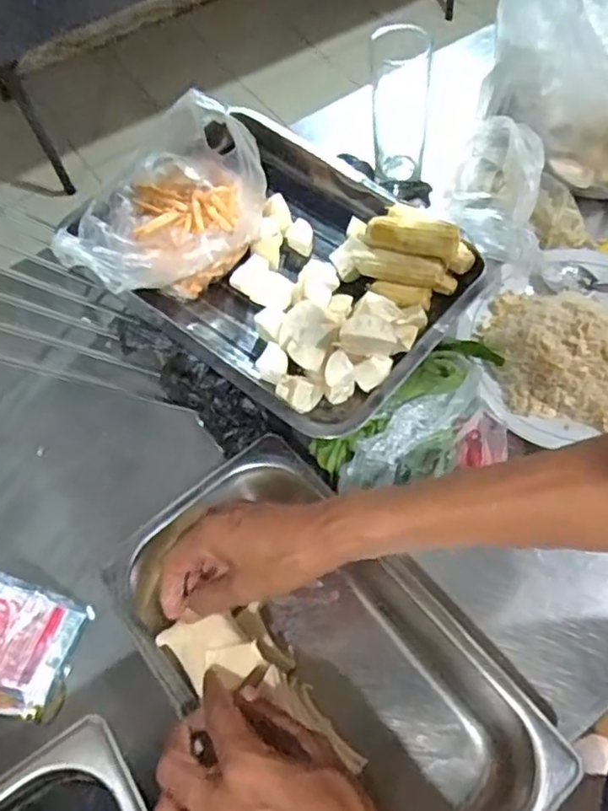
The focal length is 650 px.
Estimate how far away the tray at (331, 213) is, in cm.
58.9
